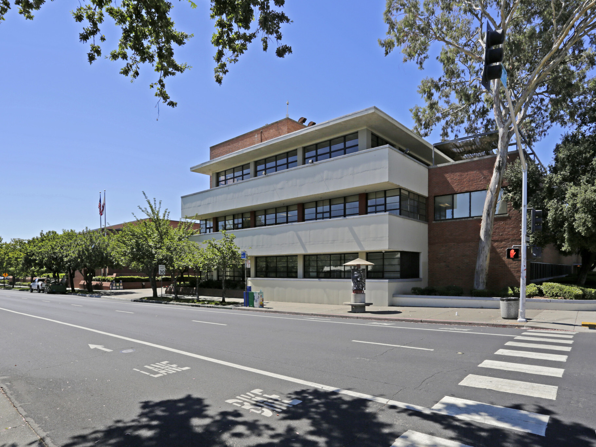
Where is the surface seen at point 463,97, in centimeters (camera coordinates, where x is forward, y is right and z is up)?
(2736, 1148, 874)

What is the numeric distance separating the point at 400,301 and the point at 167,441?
19.4 metres

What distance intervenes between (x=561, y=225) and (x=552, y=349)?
44.9ft

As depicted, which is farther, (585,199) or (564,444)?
(585,199)

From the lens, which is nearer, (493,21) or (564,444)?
(564,444)

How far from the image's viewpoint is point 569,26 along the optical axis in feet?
67.3

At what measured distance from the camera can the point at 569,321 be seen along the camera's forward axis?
14706 mm

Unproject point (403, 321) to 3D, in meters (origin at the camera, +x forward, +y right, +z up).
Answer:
(16.78, 4.49, -4.18)

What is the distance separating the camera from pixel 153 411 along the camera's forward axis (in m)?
5.66

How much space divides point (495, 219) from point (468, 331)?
13.5 metres

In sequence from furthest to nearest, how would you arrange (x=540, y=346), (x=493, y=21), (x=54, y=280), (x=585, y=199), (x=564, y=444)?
(x=54, y=280) > (x=493, y=21) > (x=585, y=199) > (x=540, y=346) > (x=564, y=444)

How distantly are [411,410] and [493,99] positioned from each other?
2140 centimetres

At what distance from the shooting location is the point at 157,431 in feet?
16.2

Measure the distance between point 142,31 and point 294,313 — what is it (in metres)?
15.6

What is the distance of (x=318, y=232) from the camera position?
26.4m

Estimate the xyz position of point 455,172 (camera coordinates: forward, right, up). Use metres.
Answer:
(25.93, 10.35, 3.39)

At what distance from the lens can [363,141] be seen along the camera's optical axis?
25.4m

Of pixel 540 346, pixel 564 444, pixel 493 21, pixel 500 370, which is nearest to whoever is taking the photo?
pixel 564 444

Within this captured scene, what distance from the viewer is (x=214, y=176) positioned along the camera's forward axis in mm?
37440

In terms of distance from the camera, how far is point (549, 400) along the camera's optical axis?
596cm

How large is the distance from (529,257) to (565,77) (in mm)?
10958

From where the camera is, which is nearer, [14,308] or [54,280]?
[14,308]

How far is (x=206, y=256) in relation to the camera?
25.8 meters
